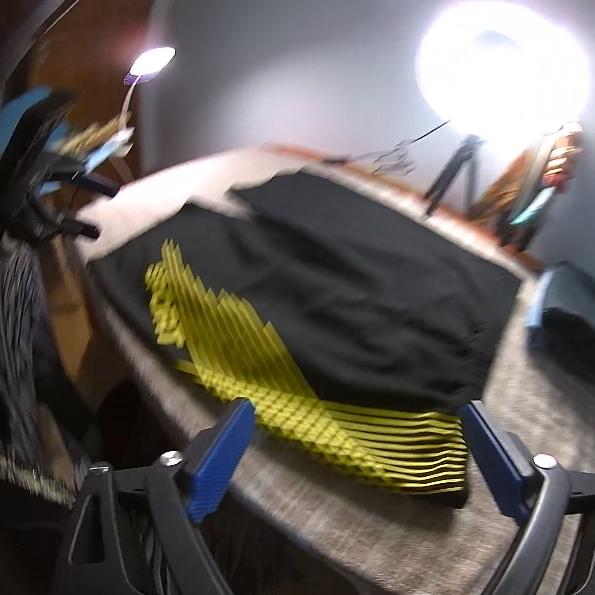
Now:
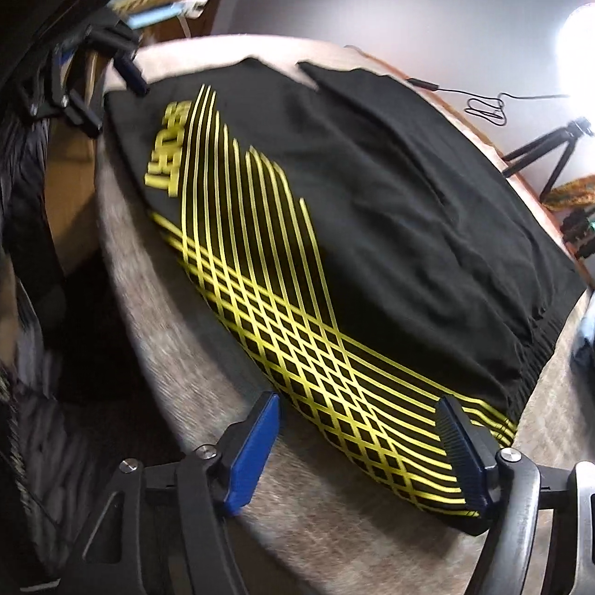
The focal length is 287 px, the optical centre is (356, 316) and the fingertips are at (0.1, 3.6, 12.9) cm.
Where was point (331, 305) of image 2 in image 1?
[309, 384]
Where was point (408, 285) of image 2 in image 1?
[354, 355]
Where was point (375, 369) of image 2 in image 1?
[349, 415]
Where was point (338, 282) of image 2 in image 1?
[306, 369]
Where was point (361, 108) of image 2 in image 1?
[287, 224]
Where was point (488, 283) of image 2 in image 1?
[420, 326]
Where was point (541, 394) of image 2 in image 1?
[498, 389]
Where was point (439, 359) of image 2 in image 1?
[390, 396]
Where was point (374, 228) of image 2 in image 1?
[320, 323]
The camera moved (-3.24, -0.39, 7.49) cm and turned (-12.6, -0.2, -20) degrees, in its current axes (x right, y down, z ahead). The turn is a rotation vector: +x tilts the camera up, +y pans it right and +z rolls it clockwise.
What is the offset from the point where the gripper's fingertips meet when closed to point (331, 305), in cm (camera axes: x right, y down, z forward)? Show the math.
In image 1: (309, 384)
Lens distortion: too large to triangulate
Depth ≈ 13.9 cm
Right of the camera = (x − centre x) × depth / focal length = (331 − 356) × 13.9 / 287 = -1.2 cm
Down from the camera = (y − centre y) × depth / focal length = (305 − 316) × 13.9 / 287 = -0.5 cm
Offset = (right, down, depth) − fingertips = (-1.2, -0.5, 13.9) − (0.1, 3.6, 12.9) = (-1.3, -4.1, 1.0) cm
Between the fingers? no
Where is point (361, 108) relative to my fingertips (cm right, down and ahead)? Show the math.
In image 1: (287, 224)
Lens distortion: too large to triangulate
Depth ≈ 23.0 cm
Right of the camera ≈ 0.5 cm
Down from the camera ≈ -20.7 cm
Offset = (right, down, depth) − fingertips = (0.5, -20.7, 23.0) − (0.1, 3.6, 12.9) = (0.4, -24.3, 10.1) cm
Between the fingers? no
